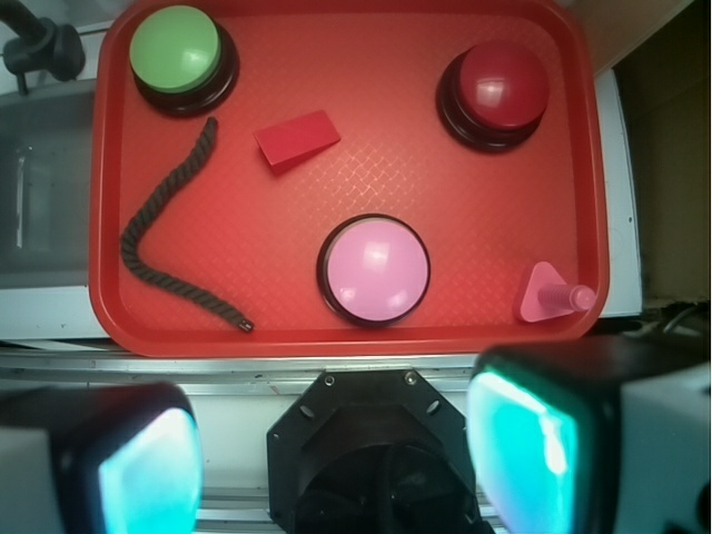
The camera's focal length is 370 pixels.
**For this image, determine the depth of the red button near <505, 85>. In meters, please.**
0.266 meters

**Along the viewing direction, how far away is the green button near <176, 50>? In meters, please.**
0.262 meters

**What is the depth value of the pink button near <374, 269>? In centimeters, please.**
25.6 centimeters

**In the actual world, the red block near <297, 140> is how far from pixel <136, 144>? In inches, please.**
5.3 inches

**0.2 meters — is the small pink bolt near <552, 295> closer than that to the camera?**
No

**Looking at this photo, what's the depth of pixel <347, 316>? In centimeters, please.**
27.3 centimeters

